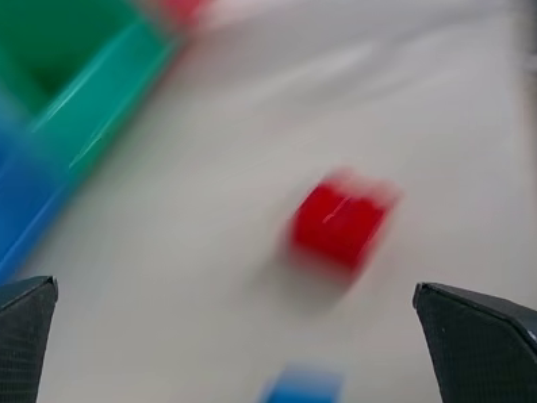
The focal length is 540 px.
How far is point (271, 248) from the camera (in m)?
0.231
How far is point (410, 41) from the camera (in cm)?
33.0
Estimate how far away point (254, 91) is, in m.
0.308
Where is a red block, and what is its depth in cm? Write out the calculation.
Position in the image: (338, 221)
Opposite edges: (306, 199), (377, 235)
Apparent span = √((377 - 306)² + (235 - 199)²) = 80 px
Physical span ≈ 3.3 cm
Depth = focal length × physical span / apparent span = 540 × 3.3 / 80 = 22.3 cm
